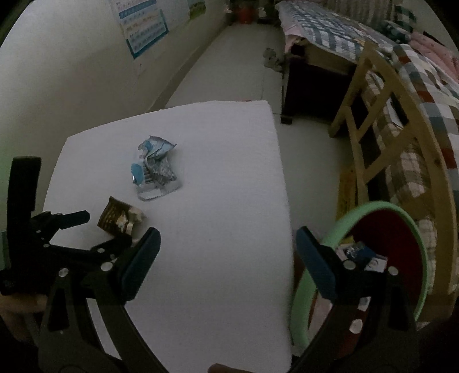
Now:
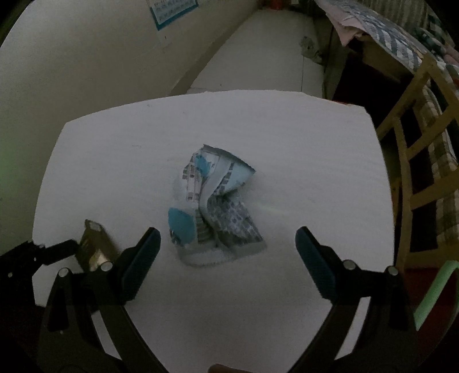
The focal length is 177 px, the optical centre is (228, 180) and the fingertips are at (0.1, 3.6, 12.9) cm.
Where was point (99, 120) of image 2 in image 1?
[93, 133]
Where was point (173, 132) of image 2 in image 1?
[139, 135]
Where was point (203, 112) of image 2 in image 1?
[156, 122]
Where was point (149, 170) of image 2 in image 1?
[125, 156]
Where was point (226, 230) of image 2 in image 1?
[157, 172]
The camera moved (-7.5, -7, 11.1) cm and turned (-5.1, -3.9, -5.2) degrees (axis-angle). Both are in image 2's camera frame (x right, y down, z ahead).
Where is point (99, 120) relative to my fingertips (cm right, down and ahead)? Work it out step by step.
Same point in image 1: (93, 133)
Lens distortion: too large to triangulate
Estimated depth ≈ 21.2 cm
Right of the camera ≈ -20.3 cm
Down from the camera ≈ -9.3 cm
From the fingertips = (right, down, depth) − fingertips = (-20.3, -9.3, 21.2) − (0.1, 3.6, 12.9) = (-20.4, -12.9, 8.3) cm
Between the fingers? no
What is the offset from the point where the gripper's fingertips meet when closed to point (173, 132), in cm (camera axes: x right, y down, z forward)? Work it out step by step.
Same point in image 1: (139, 135)
Lens distortion: too large to triangulate
Estimated depth ≈ 17.8 cm
Right of the camera ≈ -5.8 cm
Down from the camera ≈ -5.1 cm
From the fingertips = (right, down, depth) − fingertips = (-5.8, -5.1, 17.8) − (0.1, 3.6, 12.9) = (-5.9, -8.7, 4.9) cm
Between the fingers? no
